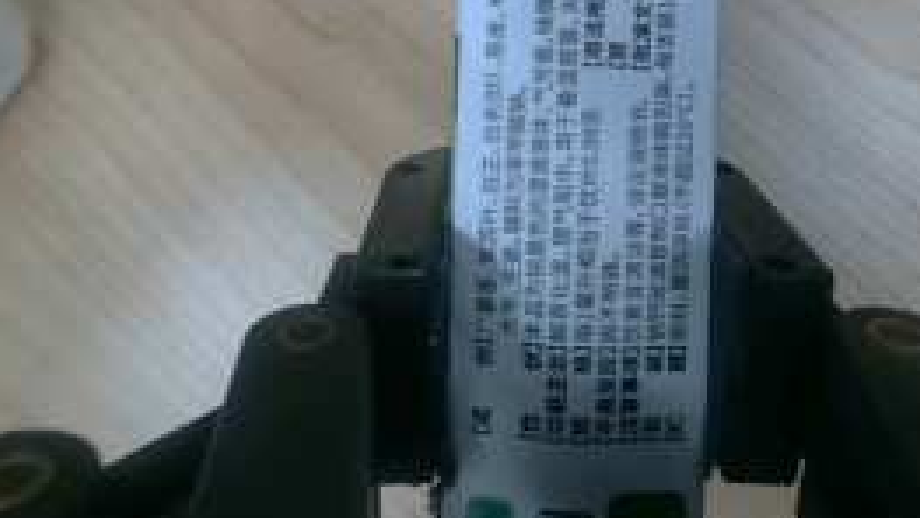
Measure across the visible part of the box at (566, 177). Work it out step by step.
True size ~ 2.8 cm
Edges: (453, 175), (716, 181)
Size in the image = sqrt((716 - 453)**2 + (181 - 175)**2) = 263 px
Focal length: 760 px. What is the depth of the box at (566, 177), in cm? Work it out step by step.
Distance = focal length * true size / size in the image = 760 * 2.8 / 263 = 8.1 cm
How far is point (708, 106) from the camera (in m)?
0.08
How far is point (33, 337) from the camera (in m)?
0.18
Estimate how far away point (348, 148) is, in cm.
17.9
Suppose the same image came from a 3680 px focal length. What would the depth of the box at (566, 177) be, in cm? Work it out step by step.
Distance = focal length * true size / size in the image = 3680 * 2.8 / 263 = 39.2 cm
